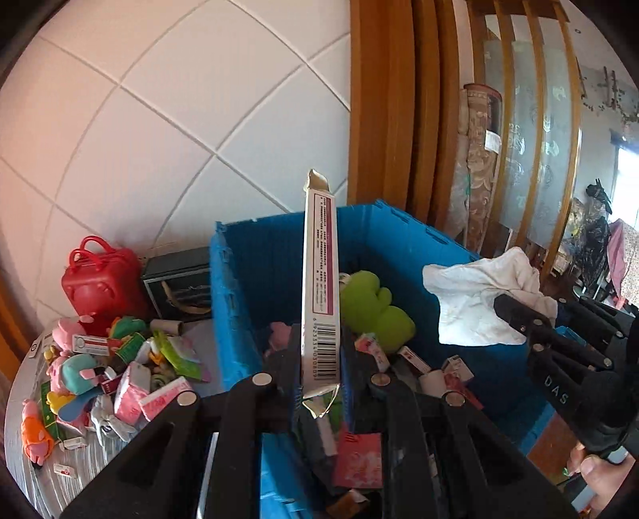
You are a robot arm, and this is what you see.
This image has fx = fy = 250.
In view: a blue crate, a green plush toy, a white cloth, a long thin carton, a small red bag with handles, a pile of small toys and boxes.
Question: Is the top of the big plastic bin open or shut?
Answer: Open

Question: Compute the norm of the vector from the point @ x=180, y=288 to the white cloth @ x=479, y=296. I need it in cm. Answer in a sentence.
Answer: The distance separating the point @ x=180, y=288 and the white cloth @ x=479, y=296 is roughly 64.5 centimetres.

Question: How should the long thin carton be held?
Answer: Grip it gently by its sides so the thin cardboard isn't crushed.

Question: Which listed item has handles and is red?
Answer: Bag

